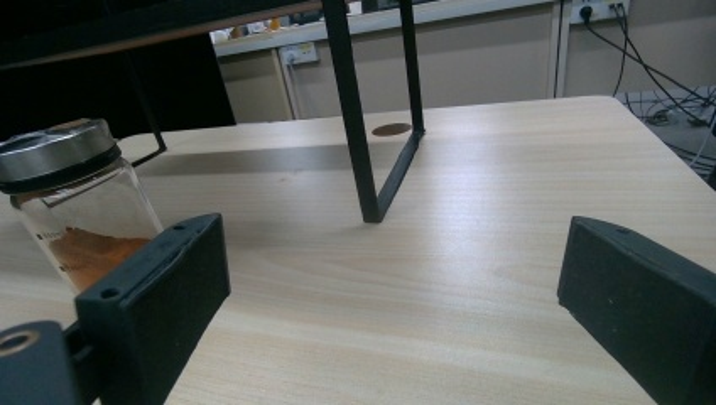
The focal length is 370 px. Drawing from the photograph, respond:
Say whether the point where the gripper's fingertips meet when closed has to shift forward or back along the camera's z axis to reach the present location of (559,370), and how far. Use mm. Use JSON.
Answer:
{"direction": "forward", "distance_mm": 55}

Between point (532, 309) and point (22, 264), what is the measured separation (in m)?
0.451

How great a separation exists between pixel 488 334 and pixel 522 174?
0.205 metres

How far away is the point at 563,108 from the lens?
1.680ft

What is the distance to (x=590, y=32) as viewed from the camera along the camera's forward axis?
1197 millimetres

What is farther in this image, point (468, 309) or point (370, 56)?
point (370, 56)

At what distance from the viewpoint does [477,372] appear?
0.568ft

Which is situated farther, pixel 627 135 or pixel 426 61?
pixel 426 61

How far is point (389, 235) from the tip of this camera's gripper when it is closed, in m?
0.183

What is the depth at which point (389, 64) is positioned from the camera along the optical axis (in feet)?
4.917

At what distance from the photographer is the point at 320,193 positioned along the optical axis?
1.286 feet

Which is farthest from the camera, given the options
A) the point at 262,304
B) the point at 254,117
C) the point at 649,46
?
the point at 254,117

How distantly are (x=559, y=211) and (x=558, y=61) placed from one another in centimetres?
122.6

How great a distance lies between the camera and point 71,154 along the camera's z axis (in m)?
0.200

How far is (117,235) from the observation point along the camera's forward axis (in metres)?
0.228

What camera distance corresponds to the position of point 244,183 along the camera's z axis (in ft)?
1.507

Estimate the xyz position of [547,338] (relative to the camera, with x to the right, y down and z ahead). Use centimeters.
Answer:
(9.5, 6.8, 18.3)

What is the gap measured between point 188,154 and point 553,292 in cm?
59.9

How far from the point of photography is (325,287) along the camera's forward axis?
0.813 feet

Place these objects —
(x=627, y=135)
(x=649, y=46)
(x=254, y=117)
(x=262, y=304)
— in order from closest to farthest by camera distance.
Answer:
(x=262, y=304), (x=627, y=135), (x=649, y=46), (x=254, y=117)

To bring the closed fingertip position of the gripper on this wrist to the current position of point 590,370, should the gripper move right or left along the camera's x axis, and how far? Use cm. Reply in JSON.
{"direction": "right", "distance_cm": 9.6}

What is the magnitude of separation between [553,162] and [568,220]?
111 mm

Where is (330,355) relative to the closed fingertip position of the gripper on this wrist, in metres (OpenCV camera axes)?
(-0.024, 0.075, 0.085)

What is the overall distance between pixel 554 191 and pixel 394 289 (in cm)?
17.6

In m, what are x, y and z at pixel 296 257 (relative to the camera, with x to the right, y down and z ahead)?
(-0.048, 0.043, 0.288)

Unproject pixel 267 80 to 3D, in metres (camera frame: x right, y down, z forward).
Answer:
(-0.418, -0.570, 1.702)

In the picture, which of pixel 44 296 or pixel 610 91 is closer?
pixel 44 296
